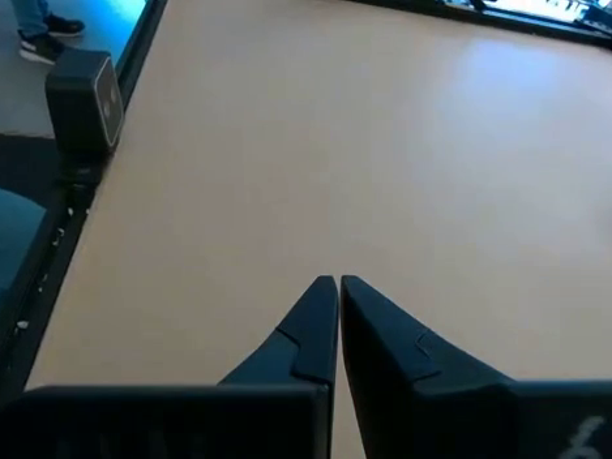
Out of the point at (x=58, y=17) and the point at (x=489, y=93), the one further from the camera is the point at (x=58, y=17).
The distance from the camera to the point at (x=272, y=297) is 21cm.
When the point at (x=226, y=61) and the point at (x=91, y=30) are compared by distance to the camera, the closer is the point at (x=226, y=61).
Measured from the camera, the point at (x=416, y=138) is 35cm away.
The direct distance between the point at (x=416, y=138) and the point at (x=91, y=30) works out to 205cm.
